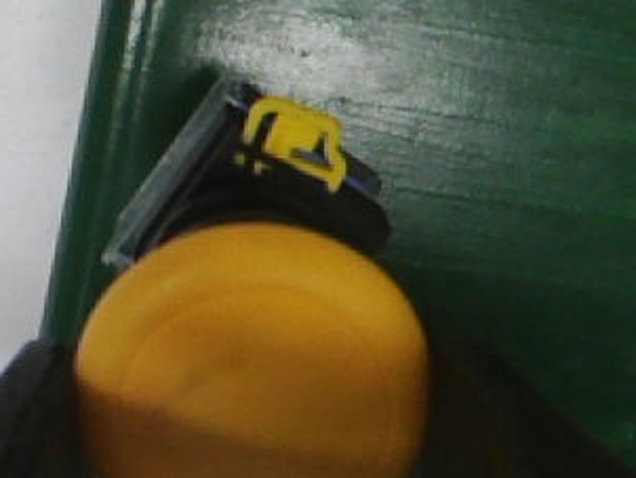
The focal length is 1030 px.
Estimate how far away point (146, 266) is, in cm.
11.5
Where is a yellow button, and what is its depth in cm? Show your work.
Position in the image: (251, 365)
Edges: (81, 391), (424, 391)
Size in pixels = 424 - 81 = 343 px
True size: about 3.9 cm
Distance from the camera = focal length * true size / size in pixels = 1030 * 3.9 / 343 = 11.7 cm
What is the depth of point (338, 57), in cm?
18.8
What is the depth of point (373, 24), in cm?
18.8
